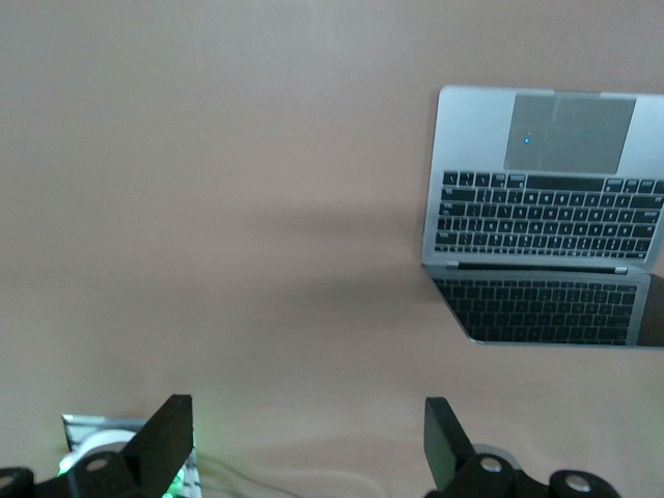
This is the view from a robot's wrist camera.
The camera sees the laptop at (538,208) at a depth of 19.0 inches.
The camera sees the spot at pixel (271,29) at a depth of 16.6 inches.
The camera sees the spot at pixel (213,333) at a depth of 21.7 inches.
The camera sees the spot at pixel (206,260) at a depth of 20.2 inches.
The camera sees the spot at pixel (441,185) at a depth of 18.7 inches.
